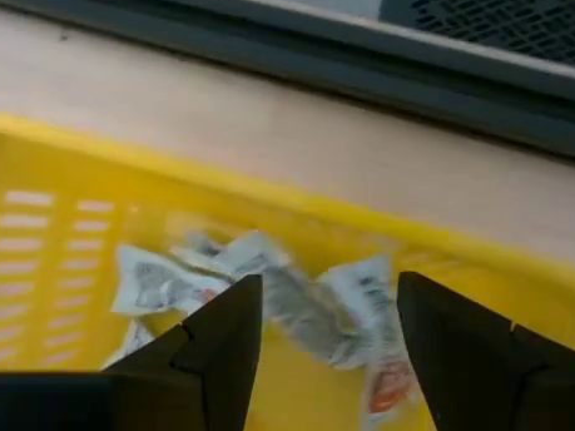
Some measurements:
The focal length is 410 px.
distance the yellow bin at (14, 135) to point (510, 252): 11.9 cm
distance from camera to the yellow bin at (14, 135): 10.2 cm
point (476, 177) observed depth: 13.1 cm
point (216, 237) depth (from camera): 14.4 cm
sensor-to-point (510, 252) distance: 8.1 cm
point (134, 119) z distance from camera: 15.6 cm
